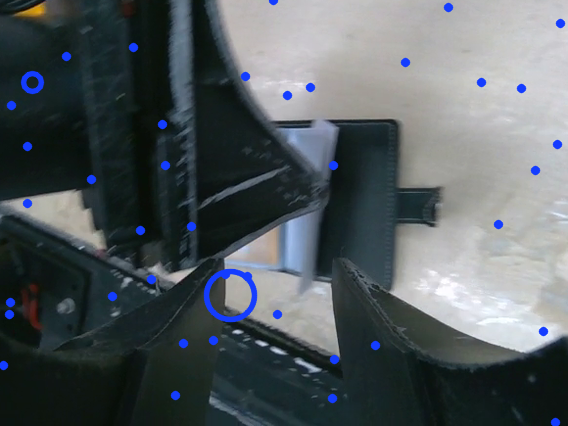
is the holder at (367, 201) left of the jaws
No.

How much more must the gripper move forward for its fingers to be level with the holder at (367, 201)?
93 millimeters.

